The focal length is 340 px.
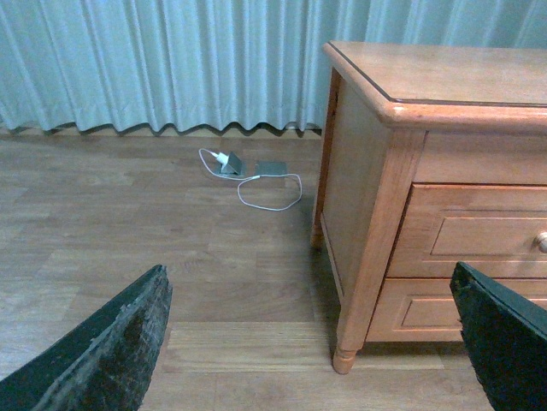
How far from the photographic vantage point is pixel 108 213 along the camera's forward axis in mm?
1064

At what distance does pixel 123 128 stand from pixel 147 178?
487mm

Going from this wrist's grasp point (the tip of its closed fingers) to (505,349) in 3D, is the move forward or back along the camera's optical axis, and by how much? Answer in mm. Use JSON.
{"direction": "back", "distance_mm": 23}

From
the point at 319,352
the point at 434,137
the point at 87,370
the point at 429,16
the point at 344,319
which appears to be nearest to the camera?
the point at 87,370

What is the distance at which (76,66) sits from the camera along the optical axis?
4.677 ft

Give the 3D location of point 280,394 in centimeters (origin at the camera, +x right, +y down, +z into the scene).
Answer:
(1.3, 32.9, 61.0)

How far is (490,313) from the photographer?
8.3 centimetres

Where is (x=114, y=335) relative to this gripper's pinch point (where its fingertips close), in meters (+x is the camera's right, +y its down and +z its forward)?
(-0.043, 0.005, -0.029)

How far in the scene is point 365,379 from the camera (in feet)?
2.080

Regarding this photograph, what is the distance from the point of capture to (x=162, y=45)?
1.401 m

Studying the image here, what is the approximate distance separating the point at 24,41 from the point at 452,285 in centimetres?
179.9

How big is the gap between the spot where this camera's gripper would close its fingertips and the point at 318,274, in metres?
0.793

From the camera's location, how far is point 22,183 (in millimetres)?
1186

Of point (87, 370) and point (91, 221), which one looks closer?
point (87, 370)

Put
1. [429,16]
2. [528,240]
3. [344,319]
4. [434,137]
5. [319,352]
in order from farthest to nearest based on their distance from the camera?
[429,16], [319,352], [344,319], [528,240], [434,137]

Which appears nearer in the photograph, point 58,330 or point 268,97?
point 58,330

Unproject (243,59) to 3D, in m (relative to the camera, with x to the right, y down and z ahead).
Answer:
(-0.130, -0.649, 1.460)

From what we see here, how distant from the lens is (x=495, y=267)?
0.467 meters

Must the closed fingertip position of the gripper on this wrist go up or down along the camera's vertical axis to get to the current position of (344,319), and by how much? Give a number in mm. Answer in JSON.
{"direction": "down", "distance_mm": 157}

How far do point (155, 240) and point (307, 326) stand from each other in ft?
1.632

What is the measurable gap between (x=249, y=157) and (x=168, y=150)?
357 mm

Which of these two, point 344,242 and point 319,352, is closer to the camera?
point 344,242

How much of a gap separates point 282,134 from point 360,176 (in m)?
1.260

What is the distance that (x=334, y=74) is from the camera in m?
0.645

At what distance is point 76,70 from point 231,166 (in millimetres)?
803

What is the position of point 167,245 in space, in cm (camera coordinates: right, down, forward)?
(-29.7, 9.6, 95.3)

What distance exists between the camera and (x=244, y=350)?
0.684 metres
